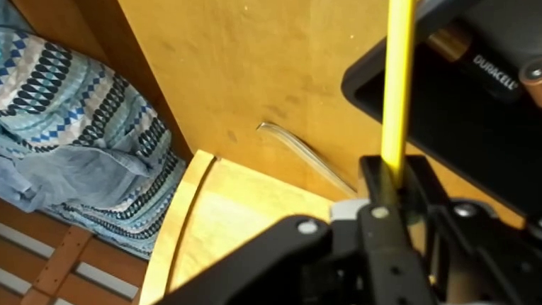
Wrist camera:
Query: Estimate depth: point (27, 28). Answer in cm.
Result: 126.0 centimetres
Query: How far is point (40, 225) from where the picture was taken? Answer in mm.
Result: 2968 millimetres
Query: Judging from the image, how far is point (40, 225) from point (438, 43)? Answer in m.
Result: 3.096 metres
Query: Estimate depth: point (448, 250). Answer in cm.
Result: 12.4 centimetres
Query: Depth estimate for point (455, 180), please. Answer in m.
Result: 0.339 metres
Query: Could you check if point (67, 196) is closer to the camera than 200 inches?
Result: Yes
